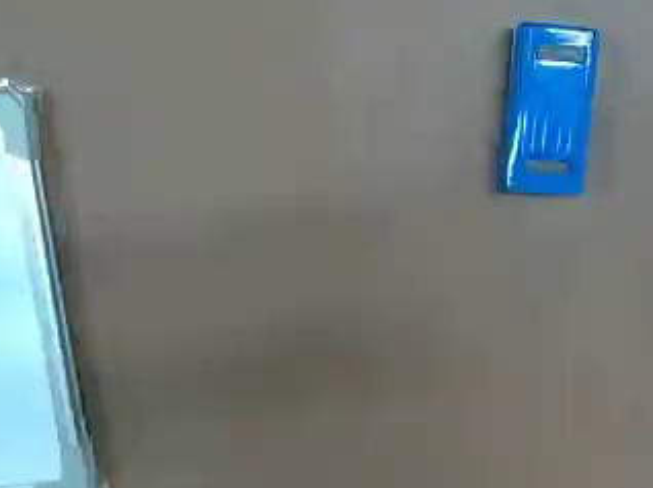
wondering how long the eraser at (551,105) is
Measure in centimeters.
~11.0 centimeters
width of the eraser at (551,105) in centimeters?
~5.8 centimeters
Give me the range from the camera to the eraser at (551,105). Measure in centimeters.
~50.9 centimeters
